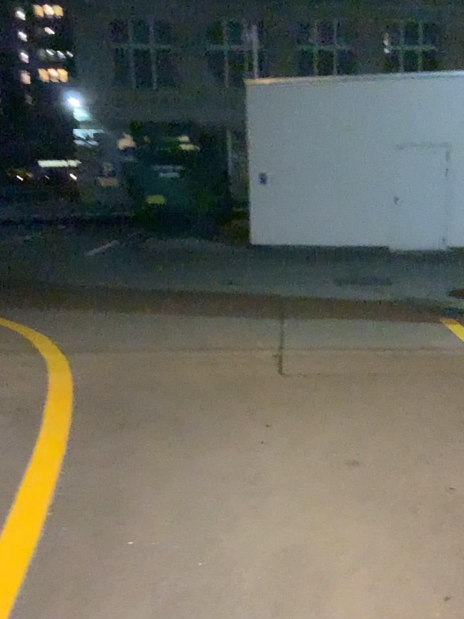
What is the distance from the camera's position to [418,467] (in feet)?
11.8

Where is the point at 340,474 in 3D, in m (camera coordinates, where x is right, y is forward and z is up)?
(0.51, 3.57, -0.79)

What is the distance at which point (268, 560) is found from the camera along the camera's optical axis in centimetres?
280

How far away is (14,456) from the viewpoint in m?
3.89

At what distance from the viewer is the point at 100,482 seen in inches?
140

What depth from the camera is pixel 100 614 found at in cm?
249

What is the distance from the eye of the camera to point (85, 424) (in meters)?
4.36

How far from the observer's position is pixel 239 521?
3.13m

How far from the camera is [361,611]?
8.03ft

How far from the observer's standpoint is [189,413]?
453cm
